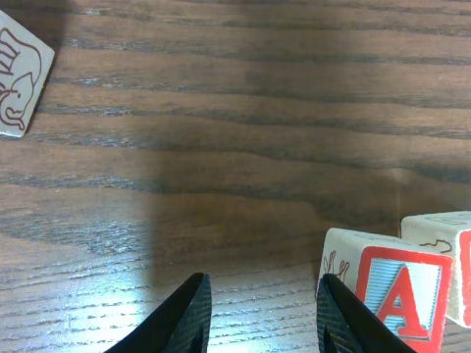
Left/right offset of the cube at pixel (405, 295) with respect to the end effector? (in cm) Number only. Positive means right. 4.1
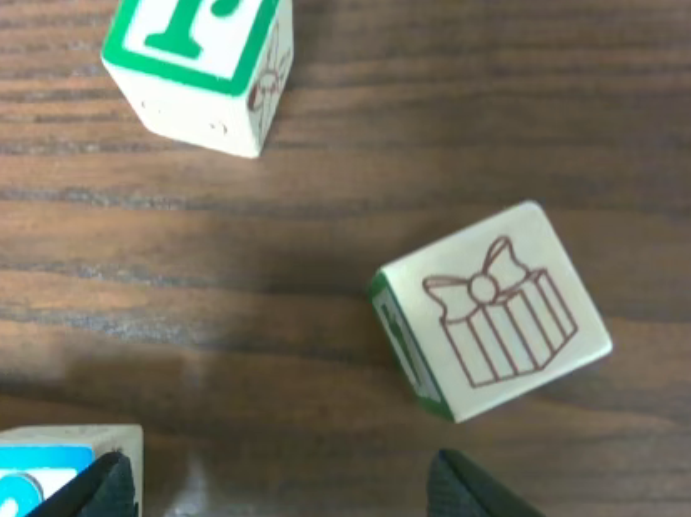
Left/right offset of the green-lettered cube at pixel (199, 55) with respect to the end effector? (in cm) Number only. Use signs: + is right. -1.4
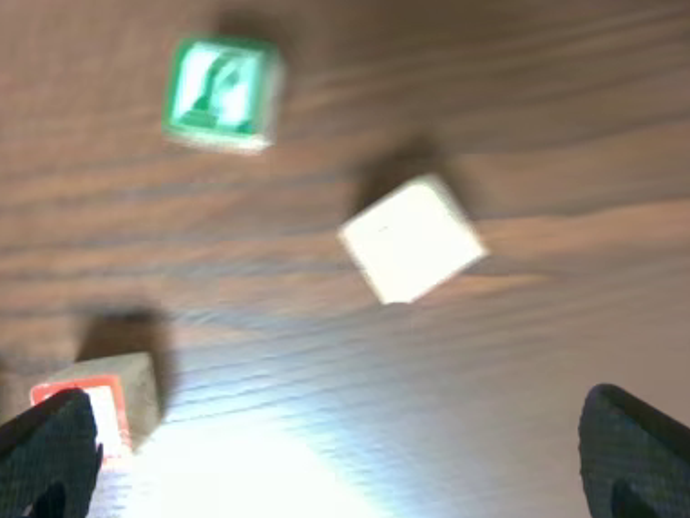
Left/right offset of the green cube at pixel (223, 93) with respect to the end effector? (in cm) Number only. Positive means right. -3.4
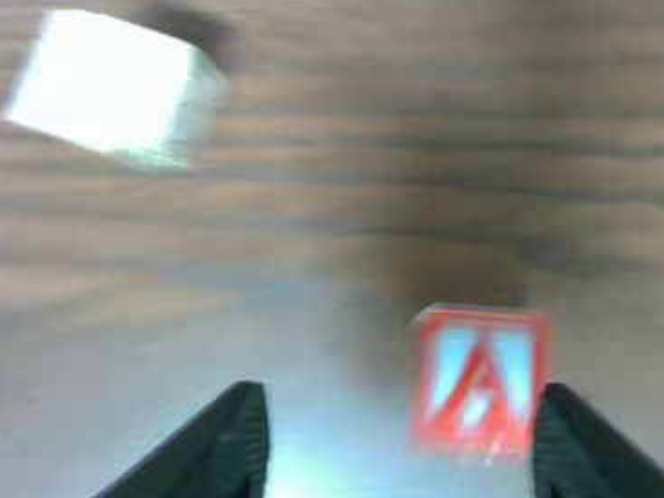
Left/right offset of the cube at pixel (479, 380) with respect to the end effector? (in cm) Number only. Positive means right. 2.0
